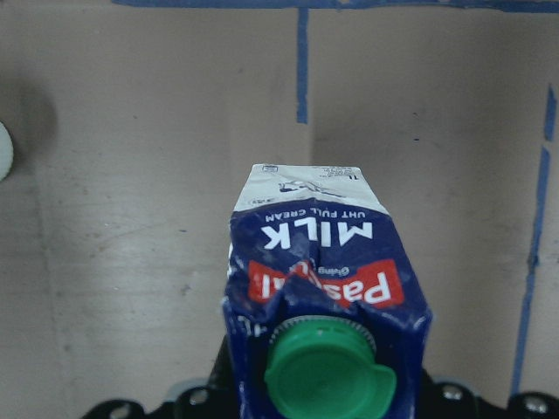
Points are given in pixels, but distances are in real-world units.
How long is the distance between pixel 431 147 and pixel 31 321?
43.1 cm

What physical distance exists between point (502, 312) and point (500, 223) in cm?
9.7

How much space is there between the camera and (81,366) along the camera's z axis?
0.420 m

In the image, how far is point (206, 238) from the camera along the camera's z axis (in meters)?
0.397

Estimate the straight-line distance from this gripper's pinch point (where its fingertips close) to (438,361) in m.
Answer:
0.333

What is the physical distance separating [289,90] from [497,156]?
8.28 inches

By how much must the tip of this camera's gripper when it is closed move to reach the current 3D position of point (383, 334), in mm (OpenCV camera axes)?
(18, -20, -39)

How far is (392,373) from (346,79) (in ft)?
1.002

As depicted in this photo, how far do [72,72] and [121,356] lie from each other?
28.1cm

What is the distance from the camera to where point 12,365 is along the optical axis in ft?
1.369

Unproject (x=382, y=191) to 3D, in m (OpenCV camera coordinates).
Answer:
(0.098, -0.017, 0.395)

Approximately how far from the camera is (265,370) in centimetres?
11.6

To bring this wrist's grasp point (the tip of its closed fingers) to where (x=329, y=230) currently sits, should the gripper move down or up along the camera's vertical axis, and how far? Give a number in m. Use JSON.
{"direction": "up", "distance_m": 0.050}

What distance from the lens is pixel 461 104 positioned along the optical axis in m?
0.380

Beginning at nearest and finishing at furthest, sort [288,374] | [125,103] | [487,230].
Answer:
[288,374] < [125,103] < [487,230]

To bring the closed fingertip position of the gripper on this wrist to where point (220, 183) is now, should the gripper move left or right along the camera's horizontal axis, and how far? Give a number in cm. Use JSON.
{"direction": "left", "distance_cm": 7.0}

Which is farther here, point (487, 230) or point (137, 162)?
point (487, 230)

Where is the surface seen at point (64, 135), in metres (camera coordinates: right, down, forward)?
(-0.199, -0.068, 0.372)

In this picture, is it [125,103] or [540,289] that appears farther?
[540,289]

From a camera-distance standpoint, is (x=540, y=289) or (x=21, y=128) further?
(x=540, y=289)

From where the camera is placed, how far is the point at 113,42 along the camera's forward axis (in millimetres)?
357

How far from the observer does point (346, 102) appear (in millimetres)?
376

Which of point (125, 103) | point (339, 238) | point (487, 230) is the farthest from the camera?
point (487, 230)

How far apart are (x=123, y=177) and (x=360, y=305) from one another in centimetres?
31.7

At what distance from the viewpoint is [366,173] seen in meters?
0.390

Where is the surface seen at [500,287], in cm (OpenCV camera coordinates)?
(22.7, 8.1, 42.0)

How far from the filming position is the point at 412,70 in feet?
1.222
